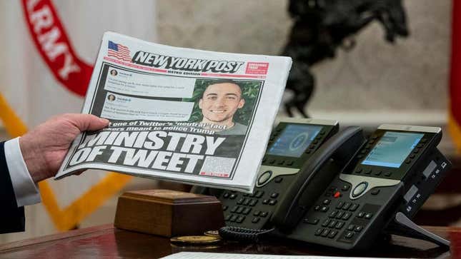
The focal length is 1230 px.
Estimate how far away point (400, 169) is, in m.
1.776
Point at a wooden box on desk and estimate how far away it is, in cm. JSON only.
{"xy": [168, 212], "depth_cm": 186.6}
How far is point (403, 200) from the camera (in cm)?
176.3
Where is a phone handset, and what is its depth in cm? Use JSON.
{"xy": [314, 179], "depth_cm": 183.1}
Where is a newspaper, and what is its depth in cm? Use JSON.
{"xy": [179, 113], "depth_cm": 181.6}
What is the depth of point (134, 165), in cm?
176.2
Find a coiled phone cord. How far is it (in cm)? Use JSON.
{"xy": [243, 233], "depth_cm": 180.9}
